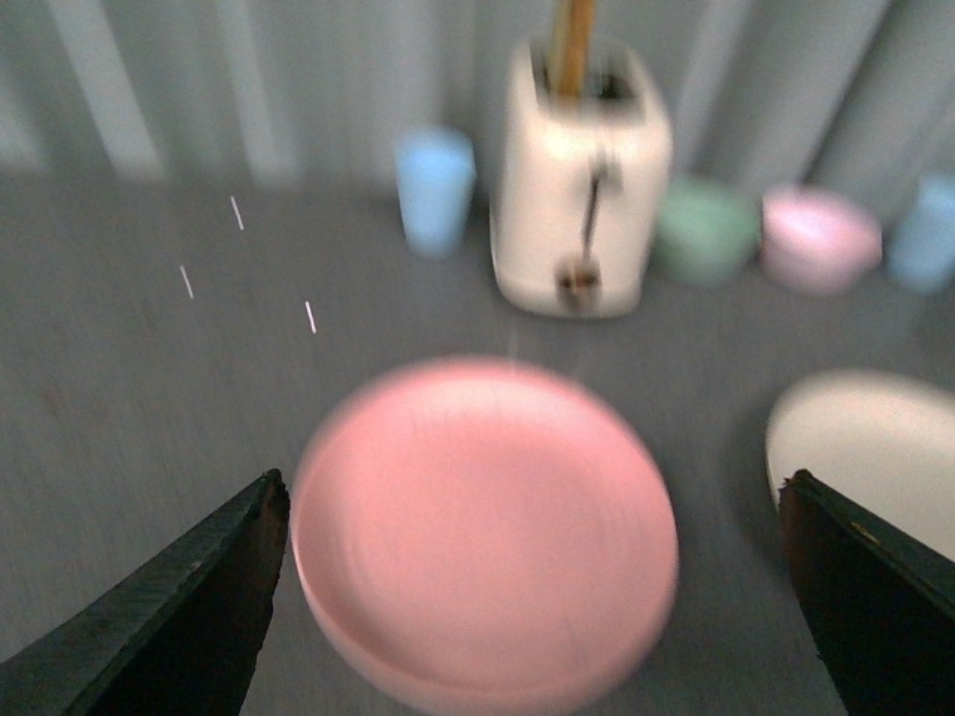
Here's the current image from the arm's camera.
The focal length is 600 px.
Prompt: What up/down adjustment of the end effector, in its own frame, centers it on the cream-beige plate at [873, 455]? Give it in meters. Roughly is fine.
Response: down 0.21

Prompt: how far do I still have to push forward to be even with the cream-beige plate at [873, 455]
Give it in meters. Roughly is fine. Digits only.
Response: 0.27

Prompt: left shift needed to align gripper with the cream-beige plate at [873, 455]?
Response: No

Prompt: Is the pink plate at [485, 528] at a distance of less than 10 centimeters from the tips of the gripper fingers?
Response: No

